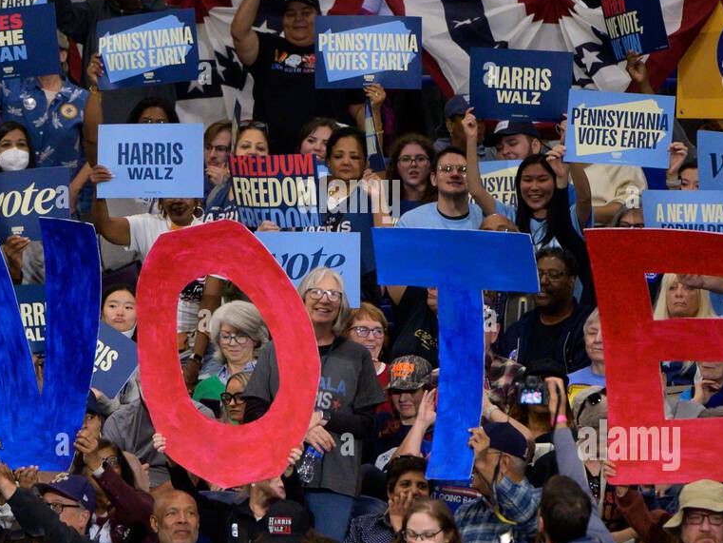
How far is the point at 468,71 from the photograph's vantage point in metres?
12.4

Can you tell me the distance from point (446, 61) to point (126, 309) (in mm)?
2936

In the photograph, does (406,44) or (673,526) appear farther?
(406,44)

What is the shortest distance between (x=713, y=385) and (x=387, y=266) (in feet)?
6.74

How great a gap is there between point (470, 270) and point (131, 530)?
1.80 m

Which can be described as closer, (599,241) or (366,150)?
(599,241)

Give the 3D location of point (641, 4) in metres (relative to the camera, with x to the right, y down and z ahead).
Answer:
(1.51, -1.43, 11.99)

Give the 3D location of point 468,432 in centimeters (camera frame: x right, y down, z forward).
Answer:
(41, 61, 845)

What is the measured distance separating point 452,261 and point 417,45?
3314 millimetres

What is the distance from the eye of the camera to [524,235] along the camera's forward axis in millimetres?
8440

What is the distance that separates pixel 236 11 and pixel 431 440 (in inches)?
149

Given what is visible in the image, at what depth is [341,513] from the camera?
9263 millimetres

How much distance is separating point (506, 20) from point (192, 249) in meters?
4.46

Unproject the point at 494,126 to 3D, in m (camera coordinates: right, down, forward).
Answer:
(0.73, -0.80, 12.31)

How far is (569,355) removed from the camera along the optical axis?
10136mm

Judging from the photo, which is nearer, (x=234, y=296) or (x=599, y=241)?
(x=599, y=241)

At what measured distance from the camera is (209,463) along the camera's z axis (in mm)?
8452

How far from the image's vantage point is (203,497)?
9408mm

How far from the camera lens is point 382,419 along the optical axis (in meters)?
9.74

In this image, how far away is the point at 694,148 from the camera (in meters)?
12.2

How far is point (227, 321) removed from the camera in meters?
10.2
